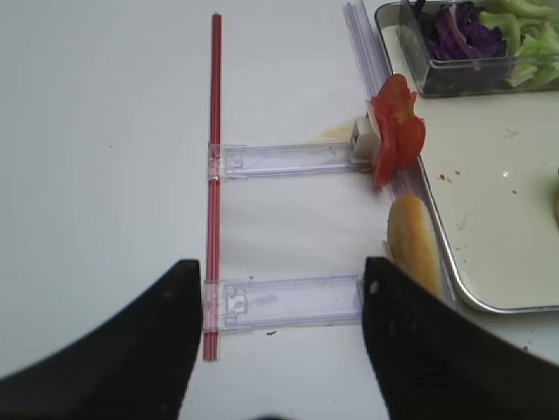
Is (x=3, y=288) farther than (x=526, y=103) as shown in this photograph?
No

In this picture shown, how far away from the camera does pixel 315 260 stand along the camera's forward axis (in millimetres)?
343

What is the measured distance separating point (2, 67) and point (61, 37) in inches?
2.79

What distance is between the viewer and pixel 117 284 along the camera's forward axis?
0.330 meters

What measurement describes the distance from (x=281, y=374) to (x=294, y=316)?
0.135 feet

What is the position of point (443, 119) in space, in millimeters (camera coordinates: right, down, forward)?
(159, -69, 419)

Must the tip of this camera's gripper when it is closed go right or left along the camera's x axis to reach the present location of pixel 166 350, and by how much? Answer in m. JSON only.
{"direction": "left", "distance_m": 0.024}

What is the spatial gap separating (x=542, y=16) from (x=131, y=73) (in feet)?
1.410

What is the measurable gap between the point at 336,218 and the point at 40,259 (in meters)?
0.241

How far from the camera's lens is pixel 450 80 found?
41.4 centimetres

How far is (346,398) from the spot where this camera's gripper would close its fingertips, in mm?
205

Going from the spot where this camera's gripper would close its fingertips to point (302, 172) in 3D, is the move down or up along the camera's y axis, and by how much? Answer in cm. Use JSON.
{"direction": "up", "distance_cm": 4.4}

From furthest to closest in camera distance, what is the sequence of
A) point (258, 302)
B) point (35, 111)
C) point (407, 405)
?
point (35, 111) > point (258, 302) > point (407, 405)

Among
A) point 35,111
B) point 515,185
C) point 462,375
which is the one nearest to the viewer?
point 462,375

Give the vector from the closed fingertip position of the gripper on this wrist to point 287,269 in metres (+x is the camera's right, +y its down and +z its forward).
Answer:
(0.005, 0.034, 0.217)

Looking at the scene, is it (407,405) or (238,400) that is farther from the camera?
(238,400)

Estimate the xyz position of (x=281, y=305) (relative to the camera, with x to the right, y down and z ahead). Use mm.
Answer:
(1, 87, 322)

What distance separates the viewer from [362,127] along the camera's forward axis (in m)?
0.365

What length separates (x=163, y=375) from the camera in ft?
0.282

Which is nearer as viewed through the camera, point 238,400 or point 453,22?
point 238,400

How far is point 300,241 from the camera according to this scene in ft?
1.153

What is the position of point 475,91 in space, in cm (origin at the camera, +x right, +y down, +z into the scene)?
(19.5, -9.9, 43.2)

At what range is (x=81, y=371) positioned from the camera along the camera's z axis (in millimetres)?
65

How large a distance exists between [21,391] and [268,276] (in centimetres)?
28.0

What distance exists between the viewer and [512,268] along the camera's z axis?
337 millimetres

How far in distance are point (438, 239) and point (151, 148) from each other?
264mm

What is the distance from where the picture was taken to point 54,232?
355mm
